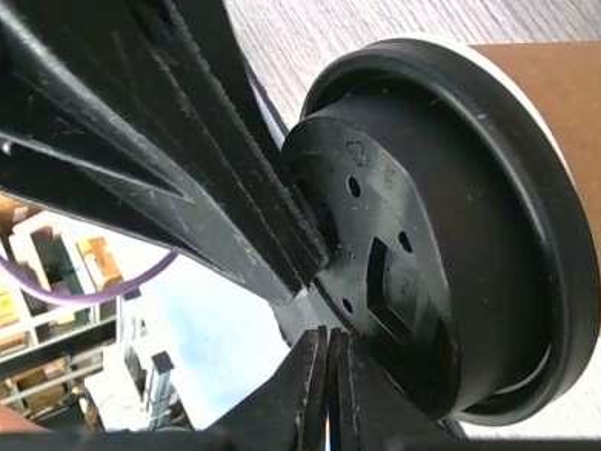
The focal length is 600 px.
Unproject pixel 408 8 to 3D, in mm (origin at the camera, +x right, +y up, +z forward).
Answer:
(44, 89, 250)

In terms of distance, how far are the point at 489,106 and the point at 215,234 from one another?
2.51 inches

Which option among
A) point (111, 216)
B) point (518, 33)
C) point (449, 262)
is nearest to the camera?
point (449, 262)

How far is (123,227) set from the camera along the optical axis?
0.479 ft

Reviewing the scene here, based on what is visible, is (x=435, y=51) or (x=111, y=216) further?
(x=111, y=216)

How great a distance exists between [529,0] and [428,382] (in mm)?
144

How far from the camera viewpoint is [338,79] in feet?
0.441

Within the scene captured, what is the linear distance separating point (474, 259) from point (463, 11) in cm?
15.5

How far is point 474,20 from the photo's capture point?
22.2cm

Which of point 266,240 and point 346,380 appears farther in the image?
point 266,240

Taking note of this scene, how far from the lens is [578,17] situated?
18.6 centimetres

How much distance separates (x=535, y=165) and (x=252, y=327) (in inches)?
17.42

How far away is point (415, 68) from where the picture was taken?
0.111 metres

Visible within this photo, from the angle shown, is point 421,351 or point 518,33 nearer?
point 421,351

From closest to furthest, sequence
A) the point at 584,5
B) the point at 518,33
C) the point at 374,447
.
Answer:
the point at 374,447 → the point at 584,5 → the point at 518,33

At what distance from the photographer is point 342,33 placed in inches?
11.57

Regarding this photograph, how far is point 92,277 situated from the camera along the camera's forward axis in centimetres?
307.1

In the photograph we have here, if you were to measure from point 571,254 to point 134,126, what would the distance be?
0.077 meters

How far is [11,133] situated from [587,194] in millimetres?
110

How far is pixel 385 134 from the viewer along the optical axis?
0.359 ft

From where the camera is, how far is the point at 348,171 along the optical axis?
121 millimetres

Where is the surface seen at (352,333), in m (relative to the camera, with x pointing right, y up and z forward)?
(0.012, -0.025, 0.139)

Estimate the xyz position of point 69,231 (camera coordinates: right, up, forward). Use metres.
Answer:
(-1.157, -0.036, 3.125)
